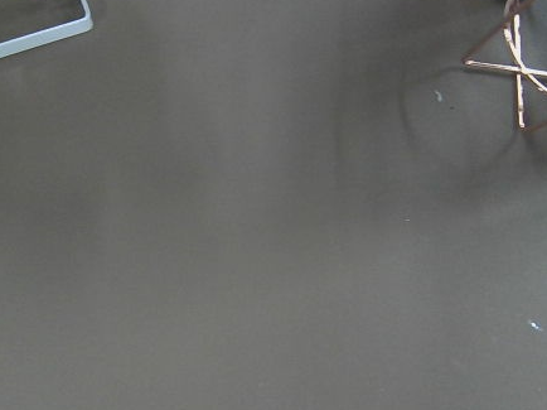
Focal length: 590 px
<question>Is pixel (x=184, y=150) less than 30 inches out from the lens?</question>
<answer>Yes</answer>
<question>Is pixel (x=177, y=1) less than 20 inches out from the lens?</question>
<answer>Yes</answer>
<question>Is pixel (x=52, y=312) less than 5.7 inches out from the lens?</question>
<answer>No</answer>
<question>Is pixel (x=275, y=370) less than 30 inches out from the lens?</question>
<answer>Yes</answer>
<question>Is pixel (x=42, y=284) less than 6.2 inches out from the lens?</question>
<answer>No</answer>
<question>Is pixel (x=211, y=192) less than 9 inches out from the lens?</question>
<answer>No</answer>
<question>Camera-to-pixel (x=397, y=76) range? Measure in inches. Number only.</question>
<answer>15.3</answer>
